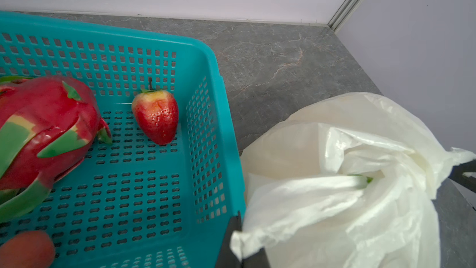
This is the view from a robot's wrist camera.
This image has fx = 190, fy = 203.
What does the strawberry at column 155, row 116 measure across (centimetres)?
Just about 5.7 cm.

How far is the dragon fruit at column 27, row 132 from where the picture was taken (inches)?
Around 6.5 in.

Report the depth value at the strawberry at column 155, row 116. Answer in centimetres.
Somewhere near 26.5 cm.

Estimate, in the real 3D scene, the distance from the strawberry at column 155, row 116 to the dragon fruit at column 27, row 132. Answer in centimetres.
12.1 cm

